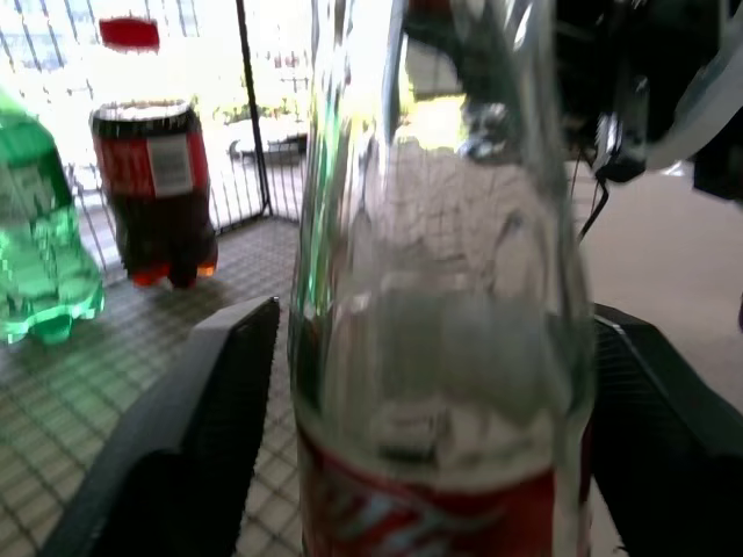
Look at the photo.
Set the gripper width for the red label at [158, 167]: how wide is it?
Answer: approx. 3.4 cm
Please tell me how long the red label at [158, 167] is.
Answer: approx. 6.0 cm
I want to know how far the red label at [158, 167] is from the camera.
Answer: approx. 26.6 cm
